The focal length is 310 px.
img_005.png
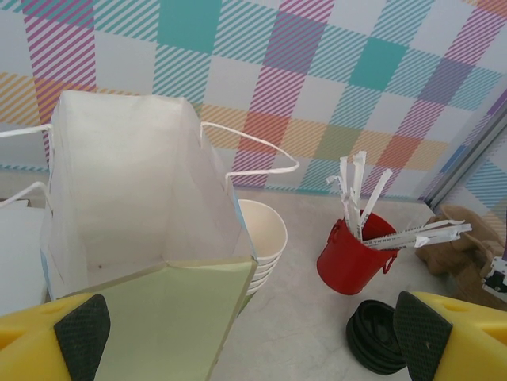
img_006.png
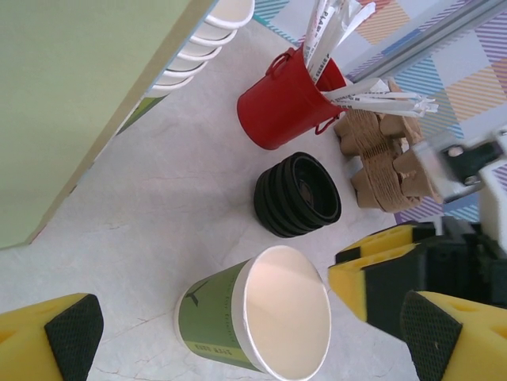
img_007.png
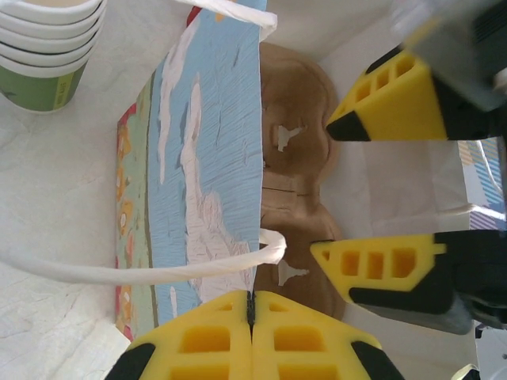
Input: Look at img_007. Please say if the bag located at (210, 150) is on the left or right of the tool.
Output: Left
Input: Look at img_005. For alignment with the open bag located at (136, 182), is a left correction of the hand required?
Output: Yes
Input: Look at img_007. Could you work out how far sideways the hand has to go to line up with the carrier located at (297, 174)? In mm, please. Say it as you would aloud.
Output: Right by thirty-four millimetres
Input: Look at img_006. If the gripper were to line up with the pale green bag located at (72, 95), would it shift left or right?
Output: Left
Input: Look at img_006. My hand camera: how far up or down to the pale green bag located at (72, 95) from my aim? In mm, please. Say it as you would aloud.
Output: Up by sixty-one millimetres
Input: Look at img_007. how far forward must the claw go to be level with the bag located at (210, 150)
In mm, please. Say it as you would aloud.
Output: Forty-nine millimetres
